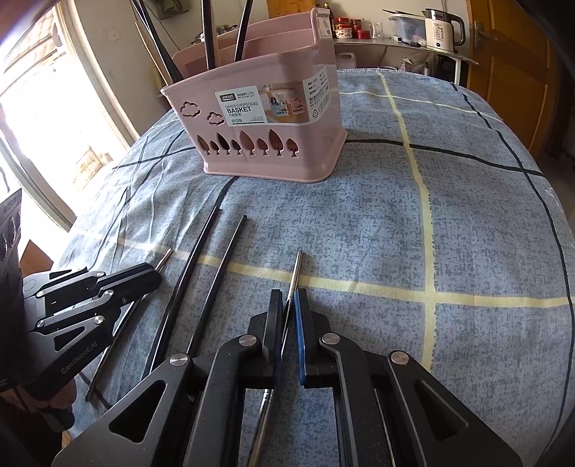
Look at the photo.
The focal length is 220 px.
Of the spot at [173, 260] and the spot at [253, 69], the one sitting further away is the spot at [173, 260].
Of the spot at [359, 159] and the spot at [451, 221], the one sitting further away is the spot at [359, 159].
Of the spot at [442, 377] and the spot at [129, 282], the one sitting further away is the spot at [129, 282].
